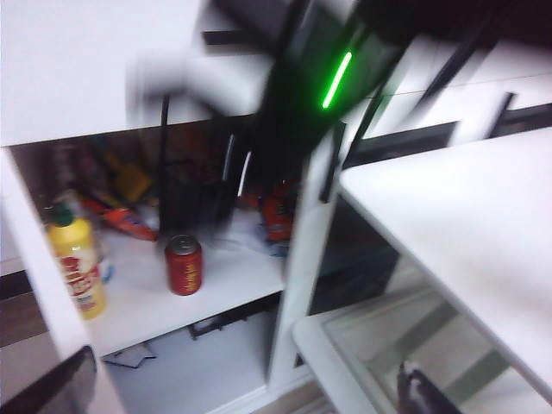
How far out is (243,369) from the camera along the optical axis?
108.1cm

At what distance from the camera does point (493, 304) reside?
17.42 inches

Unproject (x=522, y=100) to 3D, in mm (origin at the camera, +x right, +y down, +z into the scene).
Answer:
(437, -197, 719)

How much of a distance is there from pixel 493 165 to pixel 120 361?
1022 mm

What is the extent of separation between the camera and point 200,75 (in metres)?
0.438

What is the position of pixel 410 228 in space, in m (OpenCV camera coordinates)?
(0.174, 0.027, 0.534)

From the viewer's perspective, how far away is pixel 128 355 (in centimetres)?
108.6

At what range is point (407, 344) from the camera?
82.4 cm

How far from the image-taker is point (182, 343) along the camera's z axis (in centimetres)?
112.8

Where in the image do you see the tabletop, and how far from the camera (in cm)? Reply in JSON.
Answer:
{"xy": [457, 232], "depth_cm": 53.5}

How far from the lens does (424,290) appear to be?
94.6cm

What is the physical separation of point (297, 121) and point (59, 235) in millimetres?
483

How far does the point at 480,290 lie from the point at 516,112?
0.446 meters

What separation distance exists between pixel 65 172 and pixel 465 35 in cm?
79.2

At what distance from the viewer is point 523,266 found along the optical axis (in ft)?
1.621

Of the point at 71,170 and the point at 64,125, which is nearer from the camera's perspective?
the point at 64,125

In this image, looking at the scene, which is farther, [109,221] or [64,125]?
[109,221]

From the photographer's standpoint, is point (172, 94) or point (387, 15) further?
point (172, 94)
